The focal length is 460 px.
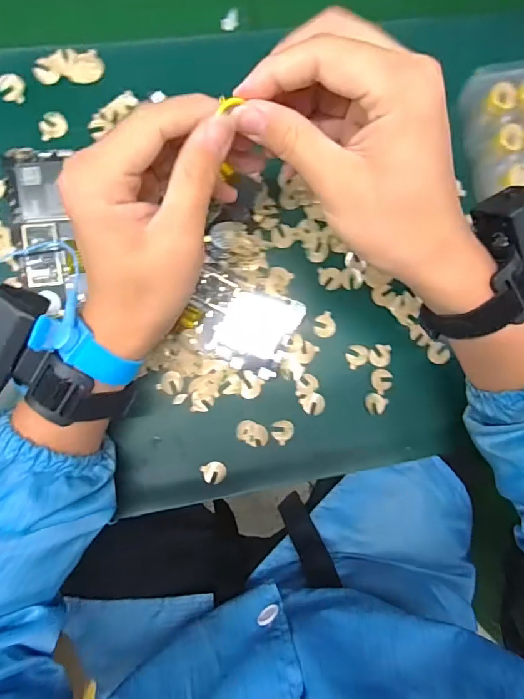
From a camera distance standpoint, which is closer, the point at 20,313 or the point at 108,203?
the point at 108,203

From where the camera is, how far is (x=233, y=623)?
1.189 ft

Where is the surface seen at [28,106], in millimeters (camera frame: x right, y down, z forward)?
(-174, -180, 364)

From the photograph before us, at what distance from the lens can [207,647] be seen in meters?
0.341

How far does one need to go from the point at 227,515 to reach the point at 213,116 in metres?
0.483

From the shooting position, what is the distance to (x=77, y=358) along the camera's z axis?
0.905ft

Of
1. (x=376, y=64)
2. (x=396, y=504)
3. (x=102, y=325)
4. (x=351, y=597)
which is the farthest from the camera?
(x=396, y=504)

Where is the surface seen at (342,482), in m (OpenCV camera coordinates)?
(0.097, 0.160, 0.537)

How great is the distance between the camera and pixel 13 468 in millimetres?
275

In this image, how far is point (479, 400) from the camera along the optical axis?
0.313 metres

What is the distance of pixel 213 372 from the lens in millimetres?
361

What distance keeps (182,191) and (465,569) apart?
51.3 cm

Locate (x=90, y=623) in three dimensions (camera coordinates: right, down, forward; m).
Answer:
(-0.176, 0.283, 0.460)

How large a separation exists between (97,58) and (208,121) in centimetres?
19.3

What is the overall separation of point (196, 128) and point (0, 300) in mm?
155

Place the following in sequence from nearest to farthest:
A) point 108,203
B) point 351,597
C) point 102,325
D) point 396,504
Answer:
point 108,203 < point 102,325 < point 351,597 < point 396,504

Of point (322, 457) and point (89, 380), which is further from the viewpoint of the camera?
point (322, 457)

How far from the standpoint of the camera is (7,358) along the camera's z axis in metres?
0.292

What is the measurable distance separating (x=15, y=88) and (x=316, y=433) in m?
0.345

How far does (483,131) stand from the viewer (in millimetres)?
375

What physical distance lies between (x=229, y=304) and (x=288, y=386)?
0.080 m

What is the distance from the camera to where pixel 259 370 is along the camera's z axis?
1.192ft
